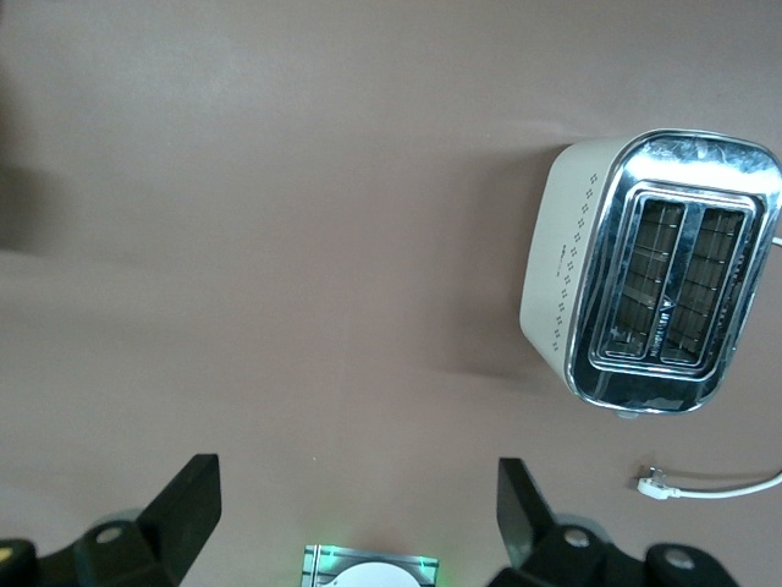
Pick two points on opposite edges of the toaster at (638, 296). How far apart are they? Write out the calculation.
Actual span ≈ 24.4 cm
Edge pixels: (612, 407), (678, 130)
Span in pixels = sqrt((678 - 612)^2 + (407 - 130)^2) = 285 px
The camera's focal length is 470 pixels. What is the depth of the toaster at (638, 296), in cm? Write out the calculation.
Distance from the camera = focal length * actual span / span in pixels = 470 * 24.4 / 285 = 40.2 cm
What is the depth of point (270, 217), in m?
0.560
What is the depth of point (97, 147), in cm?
53.6
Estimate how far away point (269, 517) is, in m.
0.663
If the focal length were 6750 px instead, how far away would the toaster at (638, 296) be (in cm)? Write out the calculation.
Distance from the camera = focal length * actual span / span in pixels = 6750 * 24.4 / 285 = 577.9 cm
